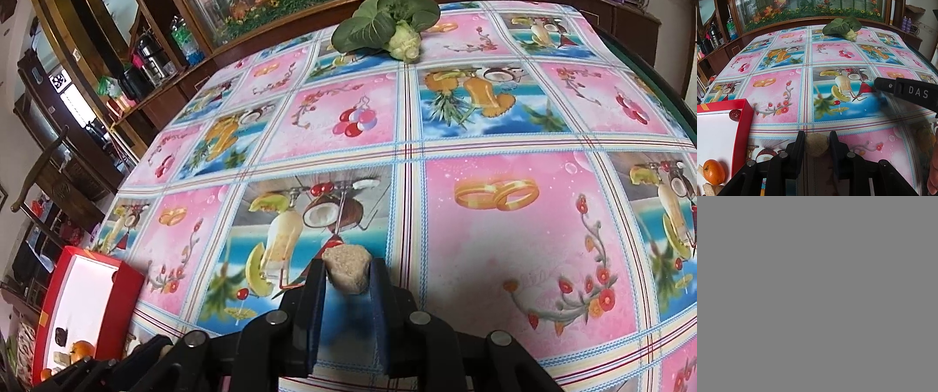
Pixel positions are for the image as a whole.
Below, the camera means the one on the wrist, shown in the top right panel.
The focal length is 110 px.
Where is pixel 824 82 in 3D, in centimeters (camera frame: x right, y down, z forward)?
(1.2, -2.6, 19.3)

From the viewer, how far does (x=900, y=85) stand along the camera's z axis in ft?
0.24

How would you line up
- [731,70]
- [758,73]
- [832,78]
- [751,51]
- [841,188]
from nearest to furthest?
[841,188] → [832,78] → [758,73] → [731,70] → [751,51]

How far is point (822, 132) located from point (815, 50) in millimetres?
237

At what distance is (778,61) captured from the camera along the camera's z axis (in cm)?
25.9

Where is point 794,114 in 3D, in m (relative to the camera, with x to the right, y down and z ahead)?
(-0.033, 0.023, 0.153)

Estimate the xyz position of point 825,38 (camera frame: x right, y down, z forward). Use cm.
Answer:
(3.0, -21.7, 36.2)

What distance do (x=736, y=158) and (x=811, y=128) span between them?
4.07 inches

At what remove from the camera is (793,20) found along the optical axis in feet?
3.10

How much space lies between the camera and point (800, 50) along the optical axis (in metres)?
0.30

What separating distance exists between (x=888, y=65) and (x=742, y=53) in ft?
1.62

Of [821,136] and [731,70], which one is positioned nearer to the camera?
[821,136]

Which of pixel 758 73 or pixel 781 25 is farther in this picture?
pixel 781 25

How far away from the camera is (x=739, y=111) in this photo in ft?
0.46

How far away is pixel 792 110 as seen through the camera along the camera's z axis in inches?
6.21

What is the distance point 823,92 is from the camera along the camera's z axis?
178mm

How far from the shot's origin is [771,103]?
6.65 inches

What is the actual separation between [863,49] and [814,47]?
14.7 centimetres

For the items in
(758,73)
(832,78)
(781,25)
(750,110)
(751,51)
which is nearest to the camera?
(750,110)

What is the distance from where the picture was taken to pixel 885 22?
952mm

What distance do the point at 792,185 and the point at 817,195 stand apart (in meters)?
0.03

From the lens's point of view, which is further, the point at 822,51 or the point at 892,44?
the point at 892,44
